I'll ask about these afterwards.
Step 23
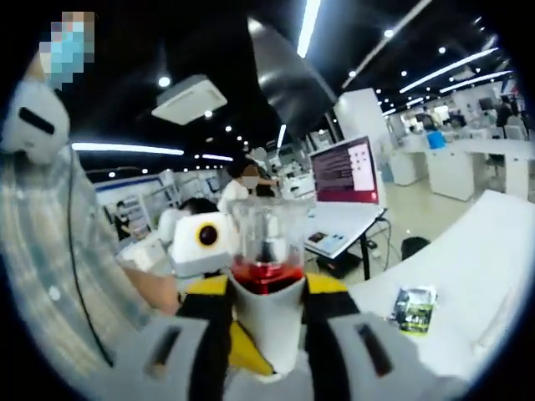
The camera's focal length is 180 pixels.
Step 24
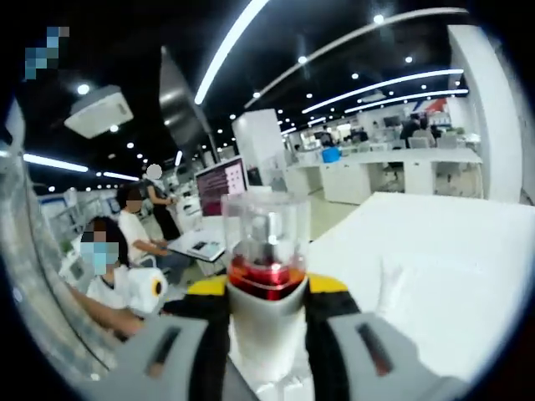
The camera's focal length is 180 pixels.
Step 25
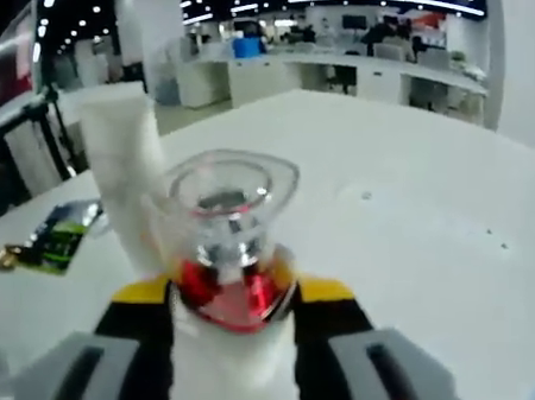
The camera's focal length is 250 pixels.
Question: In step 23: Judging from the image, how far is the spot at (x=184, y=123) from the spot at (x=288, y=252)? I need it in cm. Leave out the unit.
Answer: 336

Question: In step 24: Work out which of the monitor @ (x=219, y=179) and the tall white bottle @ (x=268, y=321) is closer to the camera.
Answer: tall white bottle

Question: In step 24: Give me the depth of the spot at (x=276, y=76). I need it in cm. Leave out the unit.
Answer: 303

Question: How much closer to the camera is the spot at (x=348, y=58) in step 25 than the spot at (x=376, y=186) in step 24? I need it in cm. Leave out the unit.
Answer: 35

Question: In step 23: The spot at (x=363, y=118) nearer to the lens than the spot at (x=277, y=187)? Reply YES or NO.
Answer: NO

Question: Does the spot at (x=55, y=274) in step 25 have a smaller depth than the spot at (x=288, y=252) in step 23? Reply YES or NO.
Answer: NO

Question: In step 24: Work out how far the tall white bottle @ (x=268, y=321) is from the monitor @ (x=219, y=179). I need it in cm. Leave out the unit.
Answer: 69

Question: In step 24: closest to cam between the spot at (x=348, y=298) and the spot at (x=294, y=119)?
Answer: spot at (x=348, y=298)

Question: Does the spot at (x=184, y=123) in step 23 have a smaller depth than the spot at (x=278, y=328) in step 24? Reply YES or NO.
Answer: NO

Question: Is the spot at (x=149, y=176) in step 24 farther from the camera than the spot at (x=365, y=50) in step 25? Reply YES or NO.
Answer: NO

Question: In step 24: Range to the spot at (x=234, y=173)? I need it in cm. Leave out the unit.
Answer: 66

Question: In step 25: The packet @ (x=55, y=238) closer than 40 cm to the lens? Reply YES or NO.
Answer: YES

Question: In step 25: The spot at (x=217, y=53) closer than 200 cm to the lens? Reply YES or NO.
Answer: NO

